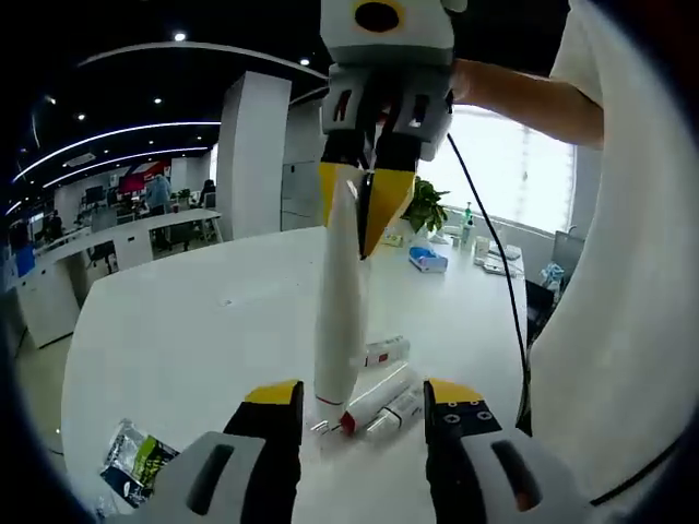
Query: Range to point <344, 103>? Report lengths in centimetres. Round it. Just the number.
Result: 11
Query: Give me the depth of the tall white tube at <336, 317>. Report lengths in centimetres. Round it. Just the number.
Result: 13
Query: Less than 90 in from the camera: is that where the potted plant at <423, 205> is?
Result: yes
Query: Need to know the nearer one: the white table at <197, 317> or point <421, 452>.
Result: point <421, 452>
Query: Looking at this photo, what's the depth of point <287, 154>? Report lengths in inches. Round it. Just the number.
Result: 132
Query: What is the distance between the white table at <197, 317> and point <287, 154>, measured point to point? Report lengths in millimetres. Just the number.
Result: 3727
